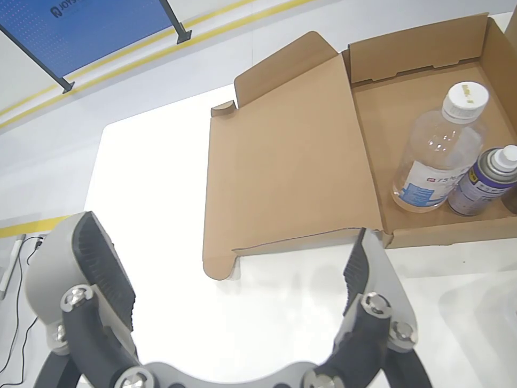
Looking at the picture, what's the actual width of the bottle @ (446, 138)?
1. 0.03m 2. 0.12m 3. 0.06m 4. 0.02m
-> 3
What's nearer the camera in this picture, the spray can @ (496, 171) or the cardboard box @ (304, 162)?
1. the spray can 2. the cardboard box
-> 1
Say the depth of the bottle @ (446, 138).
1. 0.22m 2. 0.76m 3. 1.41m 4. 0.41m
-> 1
